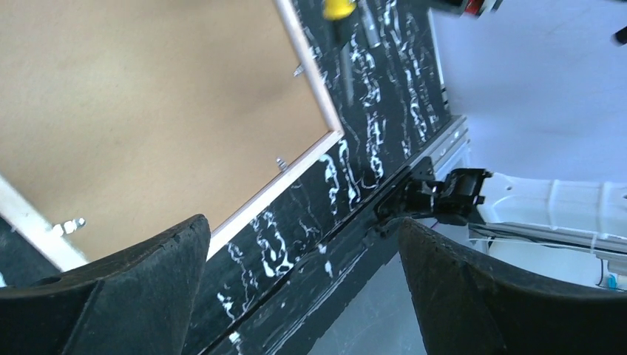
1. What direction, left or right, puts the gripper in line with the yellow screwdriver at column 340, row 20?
Right
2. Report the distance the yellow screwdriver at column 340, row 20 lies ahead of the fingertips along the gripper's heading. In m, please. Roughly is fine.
0.13 meters
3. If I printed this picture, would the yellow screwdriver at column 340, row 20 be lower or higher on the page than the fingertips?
Higher
